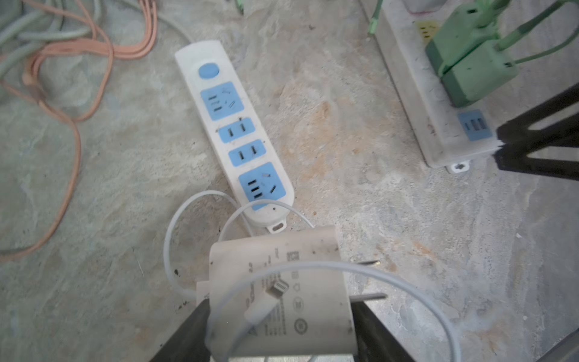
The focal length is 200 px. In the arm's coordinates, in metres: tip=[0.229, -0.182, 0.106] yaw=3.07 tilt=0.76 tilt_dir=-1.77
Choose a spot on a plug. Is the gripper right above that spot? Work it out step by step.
Plug: at (279, 291)
Going straight down, the gripper lands at: (278, 309)
Error right in the picture ≈ -0.002 m
Error up in the picture ≈ 0.010 m
Picture right, in the arm's axes = (cos(yaw), sin(yaw)) = (cos(3.07), sin(3.07)) = (-0.997, 0.072)
Picture up, in the arm's axes = (-sin(yaw), cos(yaw)) = (-0.072, -0.997)
Move = error right * picture right + error up * picture up = -0.002 * (-0.997, 0.072) + 0.010 * (-0.072, -0.997) = (0.001, -0.010) m
Target = tip + move = (0.229, -0.182) + (0.001, -0.010) = (0.230, -0.192) m
Length of the move = sqrt(0.001^2 + (-0.010)^2) = 0.010 m
Lined up (within 0.02 m)? 0.010 < 0.02, so yes
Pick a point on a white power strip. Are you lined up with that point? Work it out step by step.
White power strip: at (233, 134)
Going straight down, the gripper lands at: (278, 309)
Error right in the picture ≈ -0.034 m
Error up in the picture ≈ 0.127 m
Picture right, in the arm's axes = (cos(yaw), sin(yaw)) = (cos(3.07), sin(3.07)) = (-0.997, 0.072)
Picture up, in the arm's axes = (-sin(yaw), cos(yaw)) = (-0.072, -0.997)
Move = error right * picture right + error up * picture up = -0.034 * (-0.997, 0.072) + 0.127 * (-0.072, -0.997) = (0.025, -0.129) m
Target = tip + move = (0.229, -0.182) + (0.025, -0.129) = (0.254, -0.311) m
Length of the move = sqrt(0.025^2 + (-0.129)^2) = 0.131 m
Lined up (within 0.02 m)? 0.131 >= 0.02, so no
